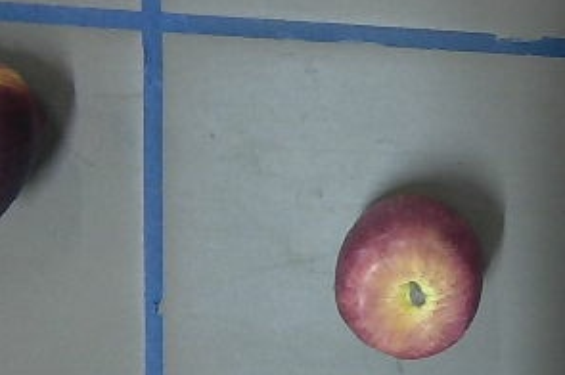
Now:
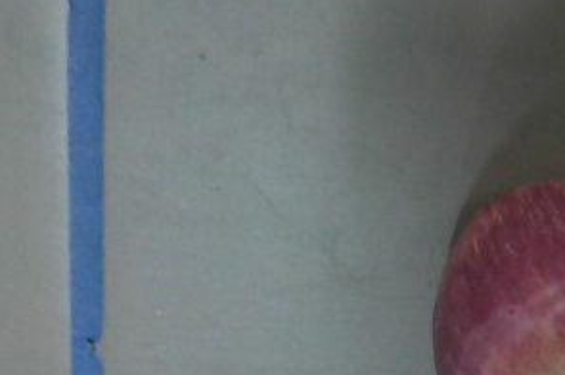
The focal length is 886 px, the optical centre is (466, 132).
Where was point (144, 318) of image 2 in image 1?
[183, 288]
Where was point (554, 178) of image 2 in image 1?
[405, 195]
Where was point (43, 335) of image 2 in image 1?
[128, 300]
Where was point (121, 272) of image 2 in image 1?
[171, 260]
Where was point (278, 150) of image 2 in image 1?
[253, 185]
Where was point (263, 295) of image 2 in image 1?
[249, 272]
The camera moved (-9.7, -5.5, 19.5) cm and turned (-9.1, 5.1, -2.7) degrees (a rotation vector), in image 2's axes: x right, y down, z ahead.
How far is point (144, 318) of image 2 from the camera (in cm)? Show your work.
In image 1: (183, 288)
Lens distortion: small
Without the rotation = (183, 288) rotated by (9.1, -5.1, 2.7) degrees = (94, 133)
Shift in y = 133 - 318 = -185 px
Pixels from centre = 133 - 132 = 1 px
Depth = (focal length × move down - pixels from centre × move ahead) / shift = (886 × (-5.5) - 1 × 19.5) / (-185) = (-4873 - 19.5) / (-185) = -4892.5 / (-185) = 26.4 cm
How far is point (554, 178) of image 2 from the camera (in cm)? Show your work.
In image 1: (405, 195)
Lens distortion: small
Without the rotation = (405, 195) rotated by (9.1, -5.1, 2.7) degrees = (325, 49)
Shift in x = 325 - 554 = -229 px
Pixels from centre = 325 - 466 = -141 px
Depth = (focal length × move right - pixels from centre × move ahead) / shift = (886 × (-9.7) - (-141) × 19.5) / (-229) = (-8594.2 - (-2749.5)) / (-229) = -5844.7 / (-229) = 25.5 cm
